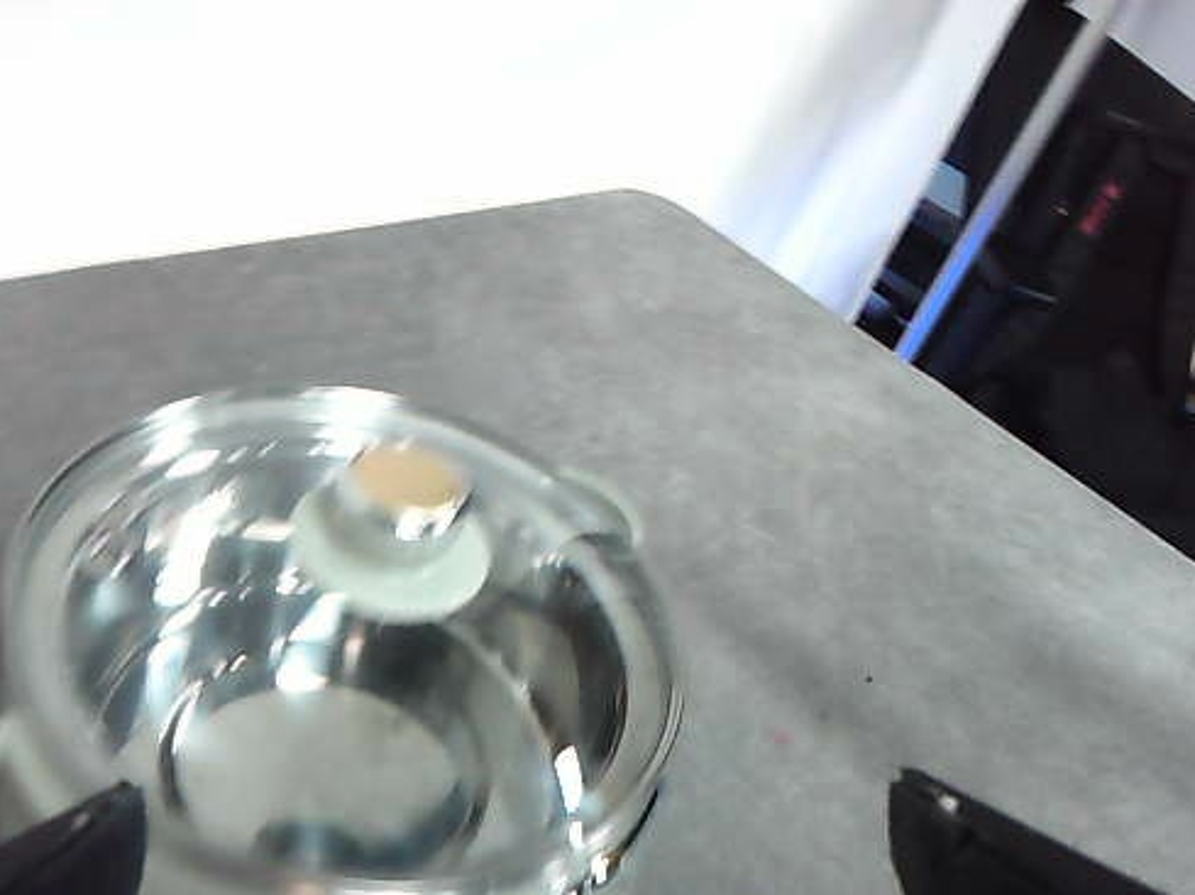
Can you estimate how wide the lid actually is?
23.7 centimetres

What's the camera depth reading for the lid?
52.1 centimetres

